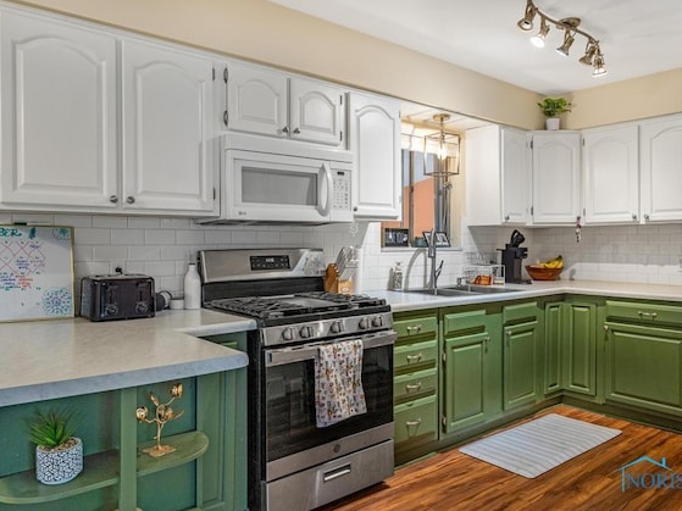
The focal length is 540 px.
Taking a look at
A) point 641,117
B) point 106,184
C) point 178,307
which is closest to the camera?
point 106,184

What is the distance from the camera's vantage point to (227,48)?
2805mm

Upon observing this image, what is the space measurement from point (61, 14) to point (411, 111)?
230cm

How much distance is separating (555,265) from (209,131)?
10.7 ft

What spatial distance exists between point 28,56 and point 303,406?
1.88 metres

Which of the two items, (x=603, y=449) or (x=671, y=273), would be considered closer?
(x=603, y=449)

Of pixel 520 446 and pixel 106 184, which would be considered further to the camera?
pixel 520 446

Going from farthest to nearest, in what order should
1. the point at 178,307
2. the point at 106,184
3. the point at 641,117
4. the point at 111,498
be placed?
the point at 641,117 → the point at 178,307 → the point at 106,184 → the point at 111,498

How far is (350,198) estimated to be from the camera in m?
3.13

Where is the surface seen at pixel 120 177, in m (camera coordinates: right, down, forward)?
(-0.98, -0.35, 2.43)

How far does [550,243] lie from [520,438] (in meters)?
2.12

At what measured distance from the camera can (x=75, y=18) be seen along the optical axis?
92.0 inches

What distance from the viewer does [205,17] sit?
2730 millimetres

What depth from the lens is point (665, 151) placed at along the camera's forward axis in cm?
393

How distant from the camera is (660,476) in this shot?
2.88m

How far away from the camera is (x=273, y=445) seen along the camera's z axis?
2.41 m

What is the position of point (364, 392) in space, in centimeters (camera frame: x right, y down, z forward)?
(12, 69, 274)

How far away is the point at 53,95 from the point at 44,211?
479 millimetres

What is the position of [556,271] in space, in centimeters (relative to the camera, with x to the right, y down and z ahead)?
(187, 14, 462)

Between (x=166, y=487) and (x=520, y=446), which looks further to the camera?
(x=520, y=446)

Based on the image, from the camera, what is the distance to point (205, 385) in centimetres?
222

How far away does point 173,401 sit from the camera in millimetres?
2151

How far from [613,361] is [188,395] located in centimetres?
303
